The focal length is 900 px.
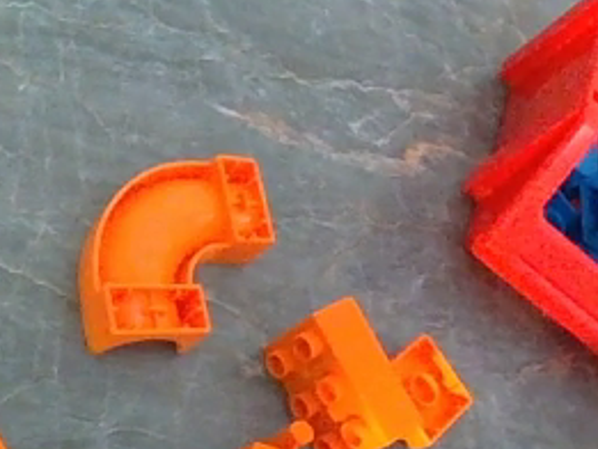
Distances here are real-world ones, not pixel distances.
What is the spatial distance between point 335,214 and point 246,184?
0.172ft

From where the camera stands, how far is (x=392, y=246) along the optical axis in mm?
366

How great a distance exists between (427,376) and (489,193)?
10.4 centimetres

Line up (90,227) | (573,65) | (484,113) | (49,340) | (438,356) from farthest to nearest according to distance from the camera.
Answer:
(484,113) → (573,65) → (438,356) → (90,227) → (49,340)

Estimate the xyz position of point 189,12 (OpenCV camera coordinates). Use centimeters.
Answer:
(-4.1, -8.0, 36.1)

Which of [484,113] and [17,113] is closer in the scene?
[17,113]

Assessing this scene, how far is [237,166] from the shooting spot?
0.314 m

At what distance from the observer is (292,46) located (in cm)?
38.6

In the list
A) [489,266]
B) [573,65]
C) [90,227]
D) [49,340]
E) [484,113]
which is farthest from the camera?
[484,113]

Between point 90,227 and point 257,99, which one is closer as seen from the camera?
point 90,227

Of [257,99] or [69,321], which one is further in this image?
[257,99]

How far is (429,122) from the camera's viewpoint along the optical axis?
16.46 inches

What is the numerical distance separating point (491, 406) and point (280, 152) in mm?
131

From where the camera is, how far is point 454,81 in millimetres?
444

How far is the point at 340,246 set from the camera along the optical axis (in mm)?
348

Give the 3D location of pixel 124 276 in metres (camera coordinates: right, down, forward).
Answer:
(-0.052, 0.016, 0.276)

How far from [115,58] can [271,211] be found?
0.076 m

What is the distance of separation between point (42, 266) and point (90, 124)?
5.7cm

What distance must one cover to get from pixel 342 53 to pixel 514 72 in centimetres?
10.4

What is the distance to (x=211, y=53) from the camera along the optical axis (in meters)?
0.357

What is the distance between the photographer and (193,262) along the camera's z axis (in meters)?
0.290

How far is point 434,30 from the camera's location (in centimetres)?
45.3

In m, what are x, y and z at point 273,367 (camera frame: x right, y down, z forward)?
(-0.008, 0.047, 0.297)
